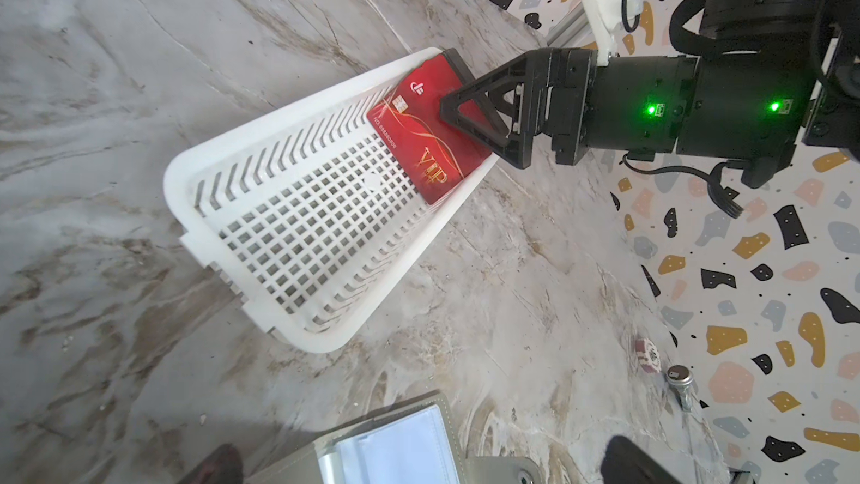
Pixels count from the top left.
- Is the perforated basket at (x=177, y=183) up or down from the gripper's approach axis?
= up
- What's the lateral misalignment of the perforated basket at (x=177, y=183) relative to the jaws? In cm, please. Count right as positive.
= -10.0
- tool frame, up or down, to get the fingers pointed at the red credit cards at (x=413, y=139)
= up
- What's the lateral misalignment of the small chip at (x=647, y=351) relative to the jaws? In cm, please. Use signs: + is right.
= +26.9
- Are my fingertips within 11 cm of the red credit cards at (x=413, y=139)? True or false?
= false
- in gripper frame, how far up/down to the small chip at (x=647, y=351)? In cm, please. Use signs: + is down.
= +20.9
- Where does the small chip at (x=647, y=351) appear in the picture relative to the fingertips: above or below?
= above
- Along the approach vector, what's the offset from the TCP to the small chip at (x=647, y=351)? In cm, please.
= 27.8
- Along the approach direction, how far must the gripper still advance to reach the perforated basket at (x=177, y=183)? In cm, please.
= 8.4
